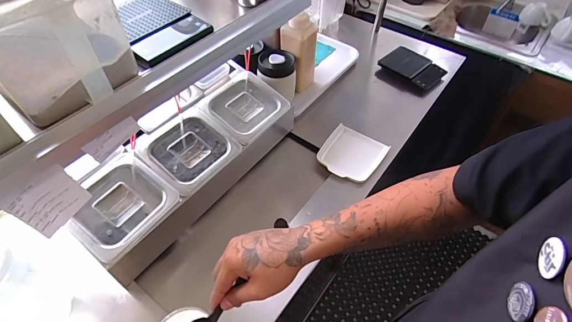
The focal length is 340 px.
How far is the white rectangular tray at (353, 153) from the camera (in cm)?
86.2
